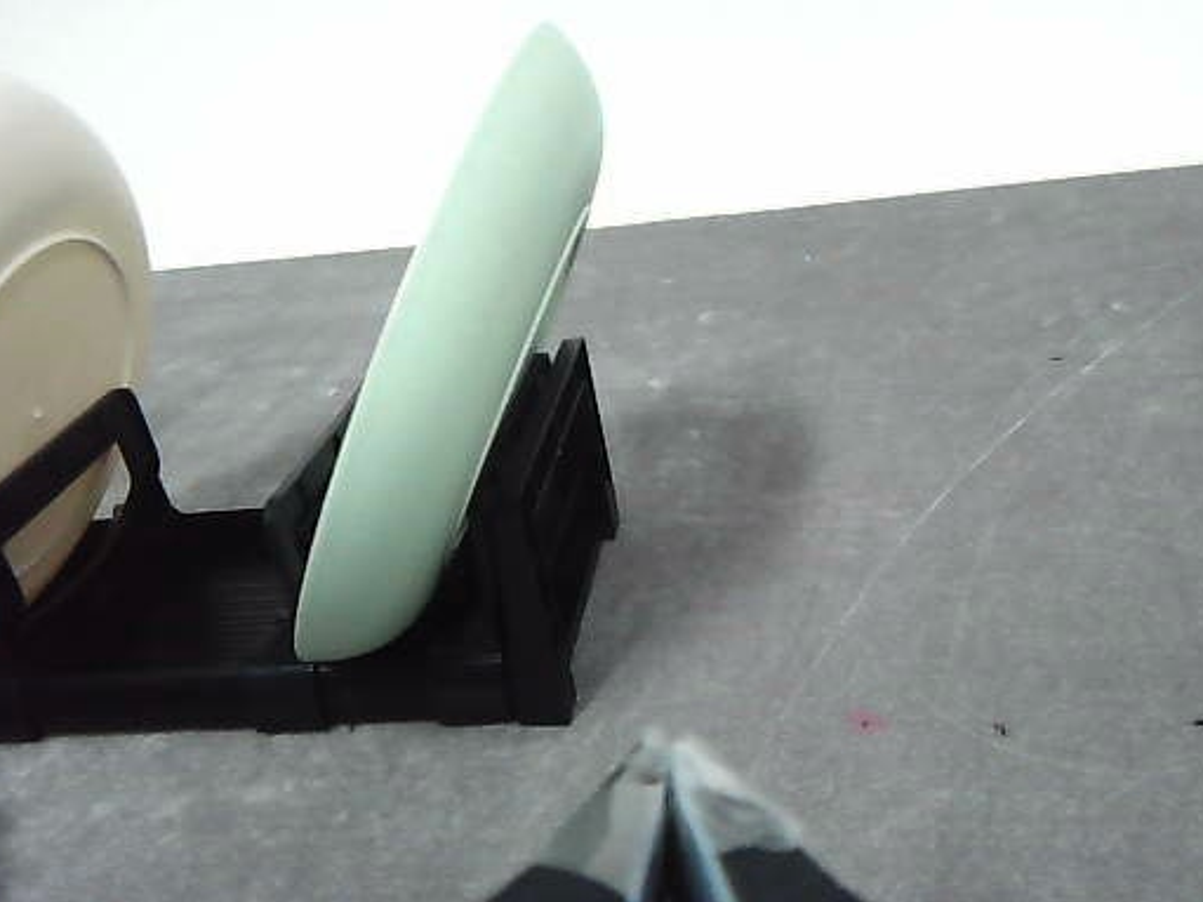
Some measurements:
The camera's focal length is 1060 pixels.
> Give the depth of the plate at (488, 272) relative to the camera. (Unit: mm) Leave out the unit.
241
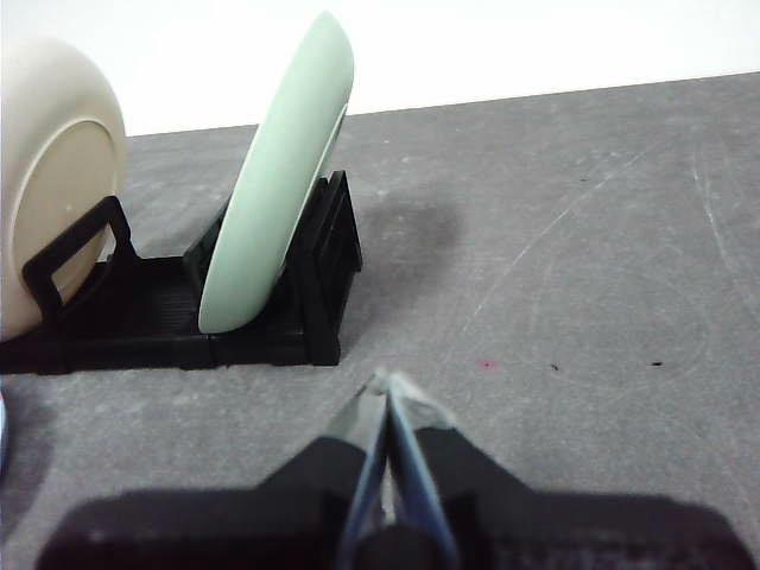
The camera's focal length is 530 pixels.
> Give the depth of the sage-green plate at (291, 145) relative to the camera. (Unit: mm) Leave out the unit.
240
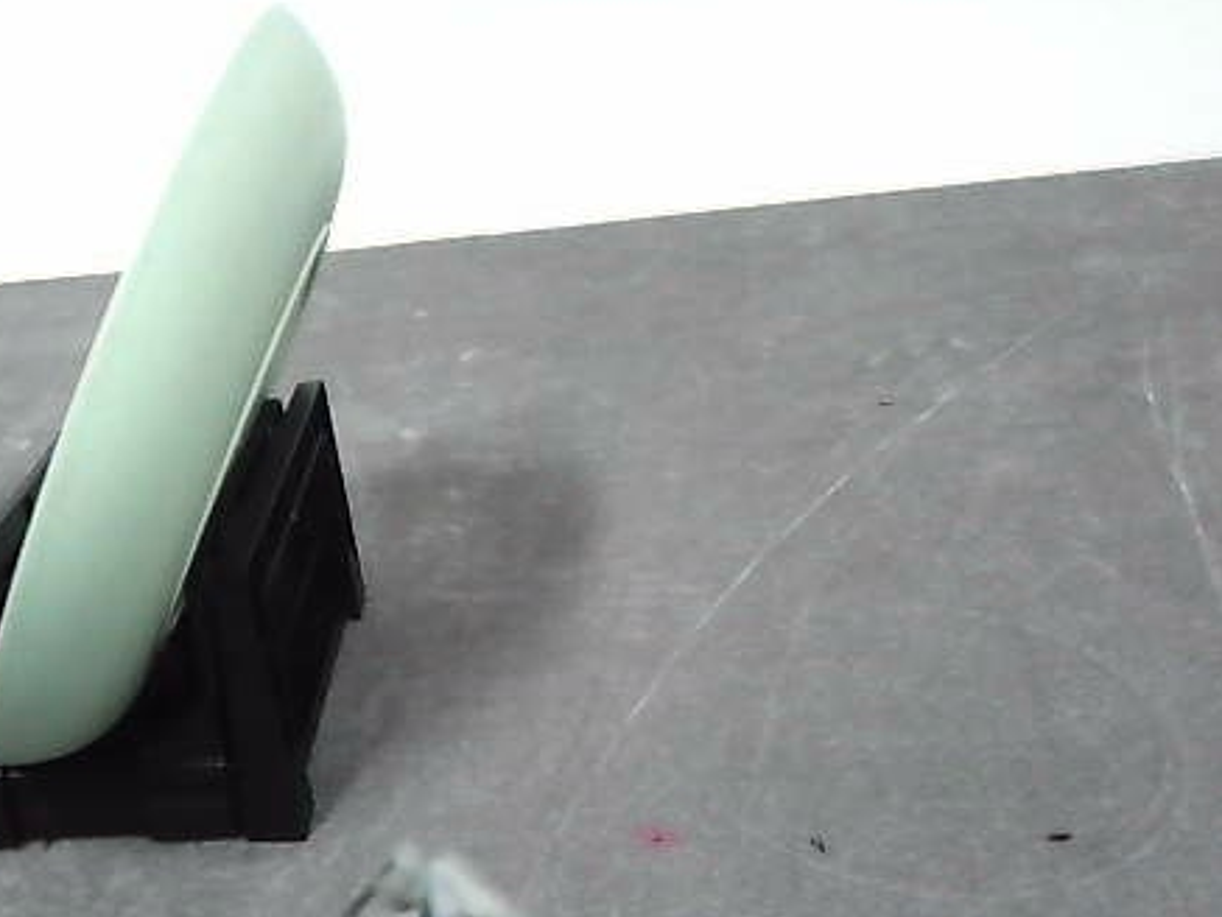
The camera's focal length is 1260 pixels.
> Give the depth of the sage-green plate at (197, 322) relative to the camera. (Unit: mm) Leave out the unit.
239
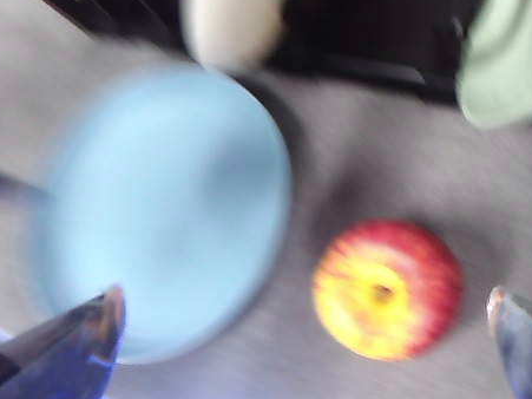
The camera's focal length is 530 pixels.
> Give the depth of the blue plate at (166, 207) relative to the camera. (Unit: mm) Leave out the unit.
369
